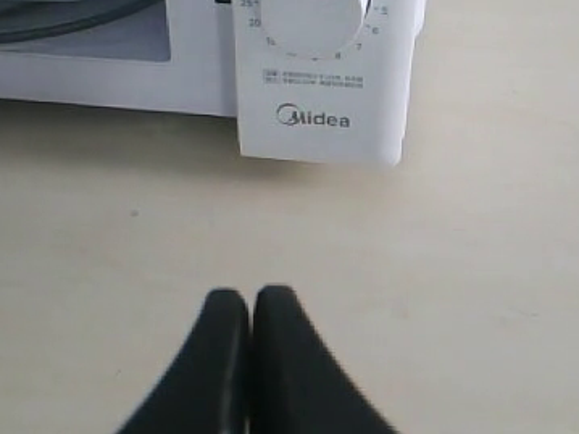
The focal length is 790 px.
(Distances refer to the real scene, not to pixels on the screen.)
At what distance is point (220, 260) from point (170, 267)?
23 millimetres

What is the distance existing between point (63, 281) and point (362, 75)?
0.523 feet

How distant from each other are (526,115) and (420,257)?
13.0 cm

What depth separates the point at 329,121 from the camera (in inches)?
14.27

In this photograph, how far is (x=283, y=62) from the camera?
34.5cm

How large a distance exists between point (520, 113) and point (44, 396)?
28.6 cm

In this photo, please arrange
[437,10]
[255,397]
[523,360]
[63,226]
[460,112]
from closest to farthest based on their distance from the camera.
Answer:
[255,397], [523,360], [63,226], [460,112], [437,10]

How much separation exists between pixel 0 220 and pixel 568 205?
0.271m

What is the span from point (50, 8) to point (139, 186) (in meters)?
0.115

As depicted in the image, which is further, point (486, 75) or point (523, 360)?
point (486, 75)

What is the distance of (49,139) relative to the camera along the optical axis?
0.431 meters

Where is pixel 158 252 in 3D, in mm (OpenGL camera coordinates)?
(-60, -16, -365)

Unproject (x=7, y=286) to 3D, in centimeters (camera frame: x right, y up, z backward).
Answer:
(-12.4, -3.0, -35.1)

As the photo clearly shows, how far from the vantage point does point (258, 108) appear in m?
0.364

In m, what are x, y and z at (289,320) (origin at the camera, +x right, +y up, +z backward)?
(0.000, -0.013, -0.106)

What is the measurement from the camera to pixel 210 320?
0.344 ft

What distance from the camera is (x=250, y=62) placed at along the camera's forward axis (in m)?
0.348

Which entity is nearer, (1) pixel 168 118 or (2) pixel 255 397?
(2) pixel 255 397

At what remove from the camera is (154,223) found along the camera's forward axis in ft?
1.245

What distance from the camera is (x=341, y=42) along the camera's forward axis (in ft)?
1.056

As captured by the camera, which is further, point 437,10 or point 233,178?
point 437,10

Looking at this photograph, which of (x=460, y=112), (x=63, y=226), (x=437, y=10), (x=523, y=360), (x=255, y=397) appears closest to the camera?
(x=255, y=397)

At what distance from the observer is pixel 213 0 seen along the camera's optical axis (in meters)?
0.366
